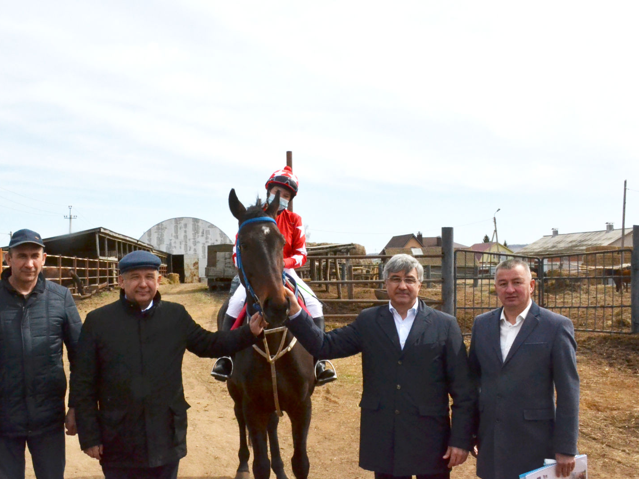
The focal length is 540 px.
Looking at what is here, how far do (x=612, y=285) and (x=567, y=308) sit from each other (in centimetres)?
93

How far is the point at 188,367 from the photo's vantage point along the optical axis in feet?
28.2

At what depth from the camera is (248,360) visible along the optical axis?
371 centimetres

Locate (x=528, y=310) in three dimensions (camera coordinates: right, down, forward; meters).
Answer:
(1.01, 0.35, 2.73)

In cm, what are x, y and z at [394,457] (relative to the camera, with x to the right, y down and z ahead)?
(36, 107, 269)

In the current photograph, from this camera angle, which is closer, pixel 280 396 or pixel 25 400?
pixel 25 400

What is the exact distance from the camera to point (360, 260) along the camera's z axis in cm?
1992

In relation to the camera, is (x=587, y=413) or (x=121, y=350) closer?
(x=121, y=350)

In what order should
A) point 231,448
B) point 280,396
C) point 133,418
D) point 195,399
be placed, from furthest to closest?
point 195,399
point 231,448
point 280,396
point 133,418

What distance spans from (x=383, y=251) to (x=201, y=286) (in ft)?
77.9

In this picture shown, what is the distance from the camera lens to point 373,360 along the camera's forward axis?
111 inches

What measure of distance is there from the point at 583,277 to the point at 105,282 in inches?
677

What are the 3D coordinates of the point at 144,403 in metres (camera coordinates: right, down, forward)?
(-0.87, 0.82, 2.64)

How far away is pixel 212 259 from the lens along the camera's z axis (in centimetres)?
2232

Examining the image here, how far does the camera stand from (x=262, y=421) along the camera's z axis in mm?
3753

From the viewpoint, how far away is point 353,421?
613 cm

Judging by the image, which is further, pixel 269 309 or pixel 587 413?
pixel 587 413

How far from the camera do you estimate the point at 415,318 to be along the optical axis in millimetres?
2827

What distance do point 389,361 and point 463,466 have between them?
2662 mm

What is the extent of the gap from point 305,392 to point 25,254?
204 cm

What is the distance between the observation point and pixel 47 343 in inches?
111

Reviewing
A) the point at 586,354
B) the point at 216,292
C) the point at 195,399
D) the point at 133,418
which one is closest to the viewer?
the point at 133,418

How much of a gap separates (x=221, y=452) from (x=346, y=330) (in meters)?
2.87
